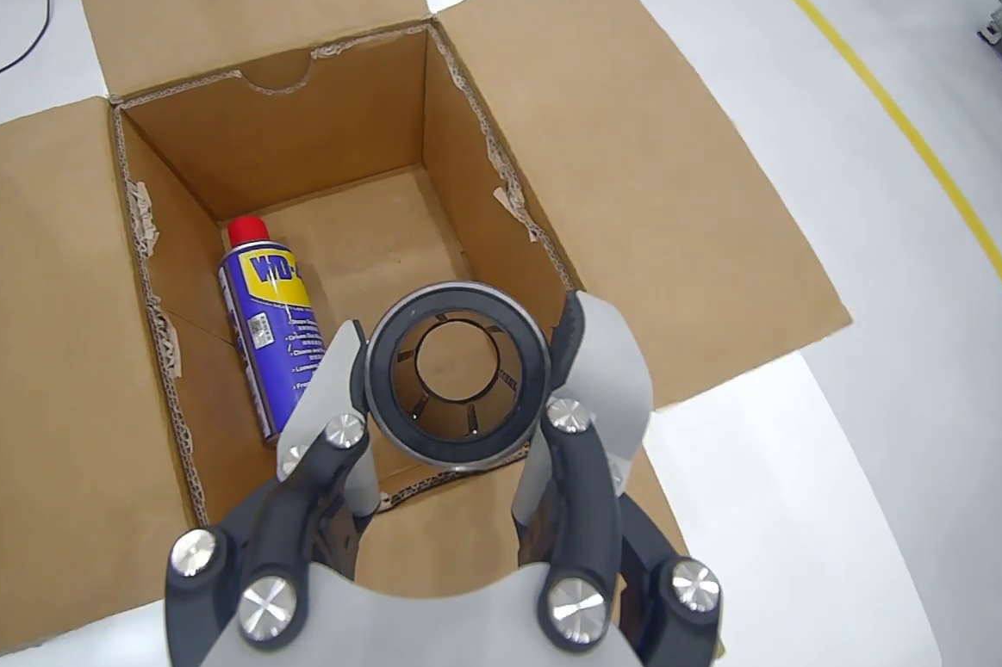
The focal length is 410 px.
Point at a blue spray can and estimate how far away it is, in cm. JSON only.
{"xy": [274, 317], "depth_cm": 30.8}
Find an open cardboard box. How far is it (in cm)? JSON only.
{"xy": [637, 173], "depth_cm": 23.9}
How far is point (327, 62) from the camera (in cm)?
29.1
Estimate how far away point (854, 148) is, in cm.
132.6
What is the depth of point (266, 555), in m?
0.065
